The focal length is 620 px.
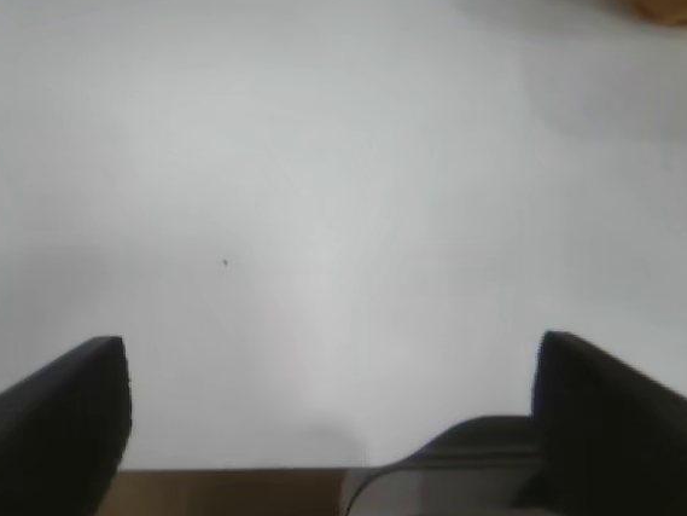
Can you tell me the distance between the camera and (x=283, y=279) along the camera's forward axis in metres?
0.296

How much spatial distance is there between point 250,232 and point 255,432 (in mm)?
92

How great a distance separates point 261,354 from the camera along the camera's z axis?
289 millimetres

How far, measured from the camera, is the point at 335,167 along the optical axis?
0.307m

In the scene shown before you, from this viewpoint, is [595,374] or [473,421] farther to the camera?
[473,421]

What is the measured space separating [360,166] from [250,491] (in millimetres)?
160

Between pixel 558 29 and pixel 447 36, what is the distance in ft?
0.196

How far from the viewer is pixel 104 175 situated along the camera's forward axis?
11.70 inches

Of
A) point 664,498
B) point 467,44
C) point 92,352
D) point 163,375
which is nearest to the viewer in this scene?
point 664,498

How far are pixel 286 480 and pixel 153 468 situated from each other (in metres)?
0.059

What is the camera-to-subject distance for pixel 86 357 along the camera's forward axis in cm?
10.6

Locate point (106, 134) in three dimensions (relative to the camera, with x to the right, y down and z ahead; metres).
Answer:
(-0.114, -0.060, 0.301)

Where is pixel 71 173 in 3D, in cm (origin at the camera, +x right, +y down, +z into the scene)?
(-12.9, -4.0, 29.6)

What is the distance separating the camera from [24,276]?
0.942 ft

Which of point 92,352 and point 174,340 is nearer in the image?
point 92,352

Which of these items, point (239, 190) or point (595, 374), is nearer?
point (595, 374)

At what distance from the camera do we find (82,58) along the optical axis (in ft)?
1.006

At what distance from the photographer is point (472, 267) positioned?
0.998 ft

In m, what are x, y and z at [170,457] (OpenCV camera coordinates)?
(-0.077, 0.089, 0.280)

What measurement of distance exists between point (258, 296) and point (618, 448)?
0.707ft

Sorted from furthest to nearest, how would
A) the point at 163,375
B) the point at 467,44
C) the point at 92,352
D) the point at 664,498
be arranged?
the point at 467,44, the point at 163,375, the point at 92,352, the point at 664,498

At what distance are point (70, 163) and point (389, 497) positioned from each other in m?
0.215

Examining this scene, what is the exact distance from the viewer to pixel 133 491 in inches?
10.87
